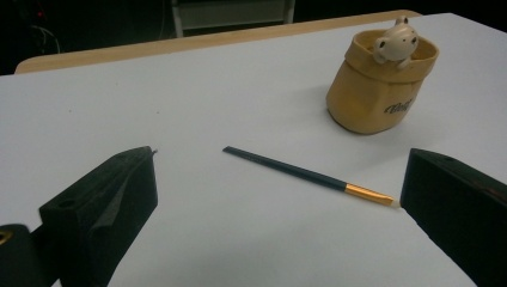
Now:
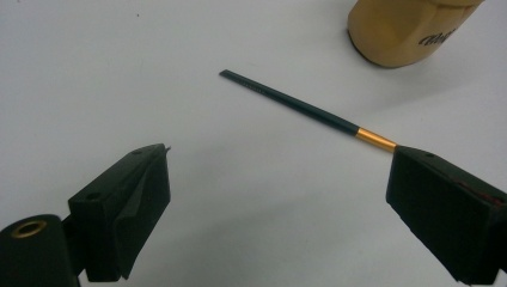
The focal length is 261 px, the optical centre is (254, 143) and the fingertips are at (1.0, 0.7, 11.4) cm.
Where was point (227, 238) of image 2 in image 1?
out of view
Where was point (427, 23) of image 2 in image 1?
[385, 96]
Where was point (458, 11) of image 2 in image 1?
[407, 86]
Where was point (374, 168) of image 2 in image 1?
[366, 217]
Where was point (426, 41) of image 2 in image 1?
[390, 110]
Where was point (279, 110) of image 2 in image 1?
[275, 175]
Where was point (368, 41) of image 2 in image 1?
[344, 114]
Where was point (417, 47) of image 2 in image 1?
[385, 115]
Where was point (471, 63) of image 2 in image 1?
[439, 126]
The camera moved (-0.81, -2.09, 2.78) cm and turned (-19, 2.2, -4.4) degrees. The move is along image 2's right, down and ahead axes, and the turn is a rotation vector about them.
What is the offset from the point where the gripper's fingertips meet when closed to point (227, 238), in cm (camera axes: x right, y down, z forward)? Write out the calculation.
In image 1: out of view, so can't triangulate
Depth by eye ~ 14.6 cm
Right of the camera = (x - centre x) * depth / focal length = (227 - 254) * 14.6 / 261 = -1.5 cm
Down from the camera = (y - centre y) * depth / focal length = (238 - 143) * 14.6 / 261 = 5.3 cm
Offset = (right, down, depth) - fingertips = (-1.5, 5.3, 14.6) - (1.0, 0.7, 11.4) = (-2.5, 4.6, 3.2) cm
Would the fingertips close on that exact spot? no
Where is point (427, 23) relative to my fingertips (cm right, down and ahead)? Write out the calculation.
In image 1: (385, 96)
Lens distortion: small
With the camera's turn undone = (385, 96) rotated by (19, -2.2, 4.4) degrees = (394, 11)
Parallax in x = 394 - 427 = -33 px
Pixels from centre = 394 - 254 = 140 px
Depth = (focal length * move right - pixels from centre * move ahead) / parallax = (261 * (-0.81) - 140 * 2.78) / (-33) = (-211.41 - 389.2) / (-33) = -600.61 / (-33) = 18.2 cm
Right of the camera ~ 12.3 cm
Down from the camera ~ -8.5 cm
Offset = (right, down, depth) - fingertips = (12.3, -8.5, 18.2) - (1.0, 0.7, 11.4) = (11.3, -9.2, 6.8) cm
Would the fingertips close on that exact spot? no
